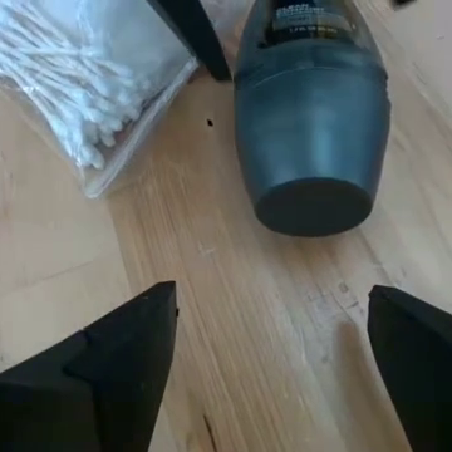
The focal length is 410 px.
hand-frame displacement to the black deodorant (mm; use signs: + is right and up and forward): 10, 49, 15
